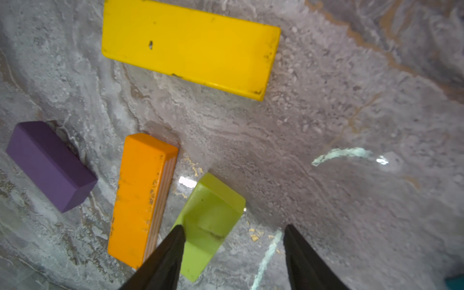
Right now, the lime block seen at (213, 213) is 1.7 cm from the gripper tips.
